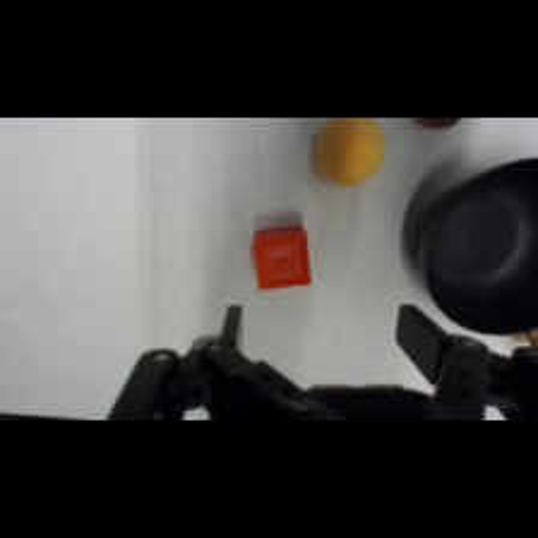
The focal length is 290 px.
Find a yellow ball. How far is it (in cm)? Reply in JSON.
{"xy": [349, 150], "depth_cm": 26.1}
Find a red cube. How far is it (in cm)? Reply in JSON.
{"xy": [282, 258], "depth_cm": 29.6}
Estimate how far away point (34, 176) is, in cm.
32.9
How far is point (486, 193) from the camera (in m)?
0.32
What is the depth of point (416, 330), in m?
0.13
